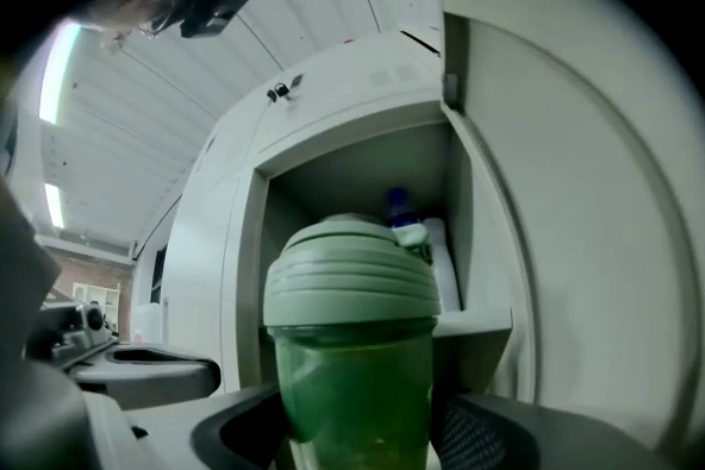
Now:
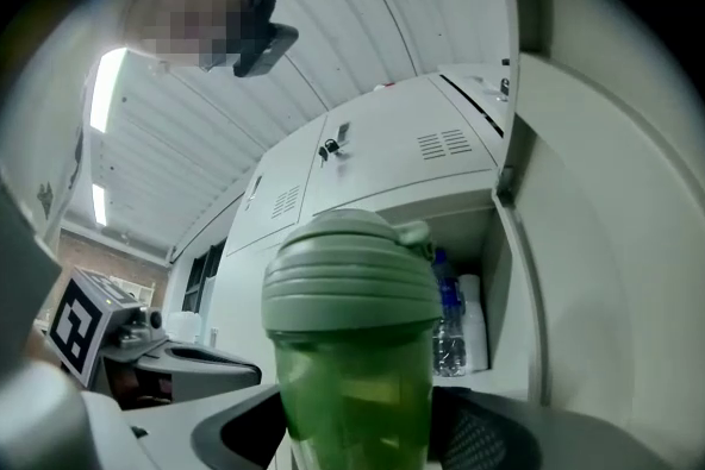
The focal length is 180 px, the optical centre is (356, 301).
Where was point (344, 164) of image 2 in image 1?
[294, 104]
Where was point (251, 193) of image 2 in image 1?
[204, 155]
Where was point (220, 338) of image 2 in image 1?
[170, 303]
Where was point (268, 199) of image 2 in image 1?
[218, 154]
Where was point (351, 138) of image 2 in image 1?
[303, 84]
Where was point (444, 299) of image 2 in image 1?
hidden
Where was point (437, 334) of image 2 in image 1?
hidden
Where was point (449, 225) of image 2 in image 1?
[405, 156]
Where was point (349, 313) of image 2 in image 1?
moved
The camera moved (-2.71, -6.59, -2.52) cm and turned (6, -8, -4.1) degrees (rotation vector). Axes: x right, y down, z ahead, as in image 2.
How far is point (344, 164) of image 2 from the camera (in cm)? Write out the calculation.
Match in image 1: (294, 104)
Lens distortion: too large to triangulate
Estimated depth ≈ 25.6 cm
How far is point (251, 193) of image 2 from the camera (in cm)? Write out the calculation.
Match in image 1: (204, 155)
Lens distortion: too large to triangulate
Estimated depth ≈ 41.7 cm
